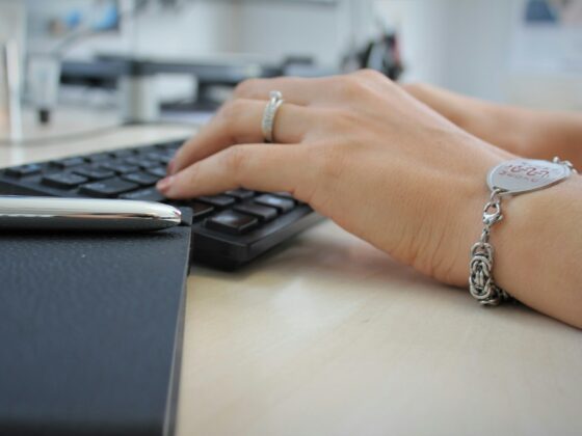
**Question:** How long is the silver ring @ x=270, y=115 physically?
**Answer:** 2.0 centimetres

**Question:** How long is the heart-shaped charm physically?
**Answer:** 2.9 centimetres

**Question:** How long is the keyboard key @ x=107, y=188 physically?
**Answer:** 2.1 centimetres

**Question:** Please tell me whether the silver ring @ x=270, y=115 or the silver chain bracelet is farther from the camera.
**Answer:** the silver ring

